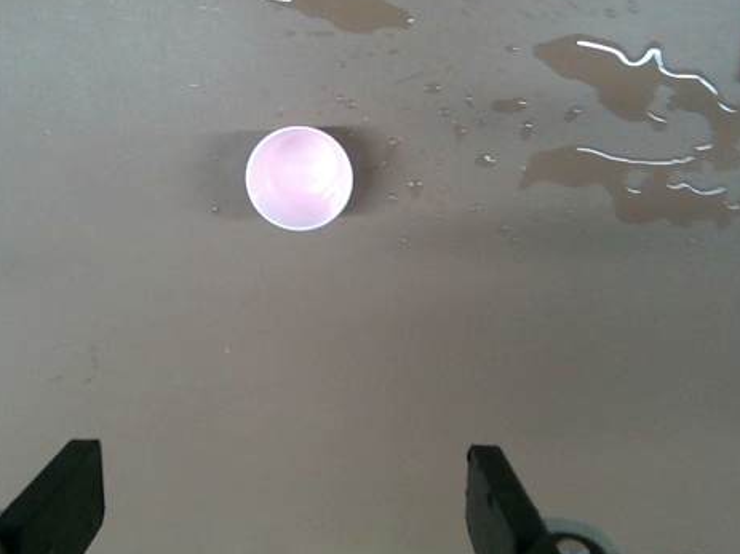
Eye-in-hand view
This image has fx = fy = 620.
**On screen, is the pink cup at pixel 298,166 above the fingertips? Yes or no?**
Yes

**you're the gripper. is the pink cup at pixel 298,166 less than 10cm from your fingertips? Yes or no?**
No

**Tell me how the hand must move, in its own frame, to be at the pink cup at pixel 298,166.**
1.2cm left / 9.5cm up / 33.3cm forward

